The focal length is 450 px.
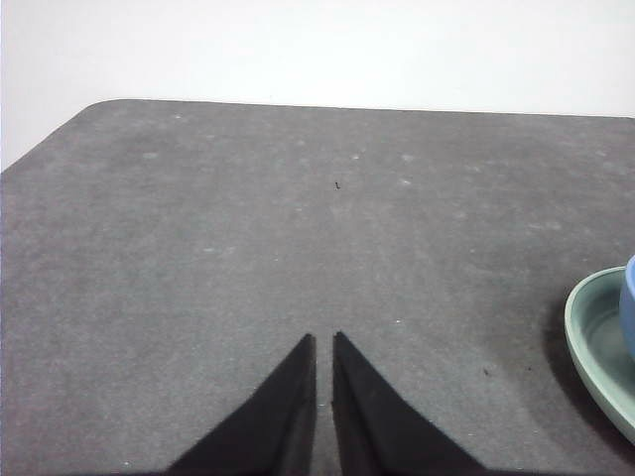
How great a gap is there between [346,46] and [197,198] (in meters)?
0.371

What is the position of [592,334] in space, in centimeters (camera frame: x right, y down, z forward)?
(18.1, 6.5, 30.7)

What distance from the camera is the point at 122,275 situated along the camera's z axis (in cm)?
33.8

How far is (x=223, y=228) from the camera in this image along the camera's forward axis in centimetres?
39.9

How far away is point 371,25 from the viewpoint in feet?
2.158

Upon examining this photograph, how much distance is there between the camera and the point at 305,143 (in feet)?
1.914

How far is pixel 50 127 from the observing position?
71.0cm

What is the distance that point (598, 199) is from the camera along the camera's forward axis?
0.486 meters

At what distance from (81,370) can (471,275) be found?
10.98 inches

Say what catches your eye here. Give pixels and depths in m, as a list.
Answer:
- bare dark grey matte desk [249, 228]: 0.401 m

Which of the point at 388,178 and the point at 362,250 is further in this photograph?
the point at 388,178

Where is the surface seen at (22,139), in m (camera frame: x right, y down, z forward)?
(-0.479, -0.157, 0.716)

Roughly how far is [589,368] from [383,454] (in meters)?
0.259

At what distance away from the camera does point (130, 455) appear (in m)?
0.220

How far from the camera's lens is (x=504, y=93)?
2.373ft

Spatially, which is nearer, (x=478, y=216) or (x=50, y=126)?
(x=478, y=216)

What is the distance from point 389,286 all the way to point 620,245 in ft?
0.756

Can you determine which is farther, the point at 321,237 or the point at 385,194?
the point at 385,194
